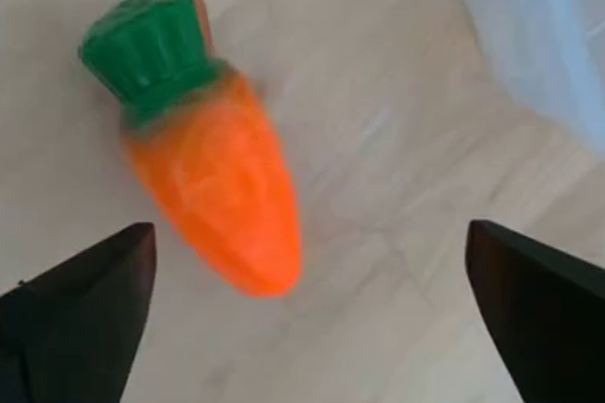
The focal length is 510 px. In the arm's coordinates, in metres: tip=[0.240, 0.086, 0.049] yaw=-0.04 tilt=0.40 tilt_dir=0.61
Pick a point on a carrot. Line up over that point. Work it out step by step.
Carrot: at (200, 136)
Where the gripper would land: (261, 208)
Gap right in the picture ~ -0.018 m
Gap up in the picture ~ 0.020 m
Picture right, in the arm's axes = (cos(yaw), sin(yaw)) = (cos(-0.04), sin(-0.04)) = (0.999, -0.040)
Picture up, in the arm's axes = (-sin(yaw), cos(yaw)) = (0.040, 0.999)
Move = gap right * picture right + gap up * picture up = -0.018 * (0.999, -0.040) + 0.020 * (0.040, 0.999) = (-0.017, 0.021) m
New position = tip + move = (0.240, 0.086) + (-0.017, 0.021) = (0.223, 0.107) m
Distance to move = sqrt((-0.017)**2 + 0.021**2) = 0.027 m
Lined up before moving (within 0.02 m)? 0.027 >= 0.02, so no
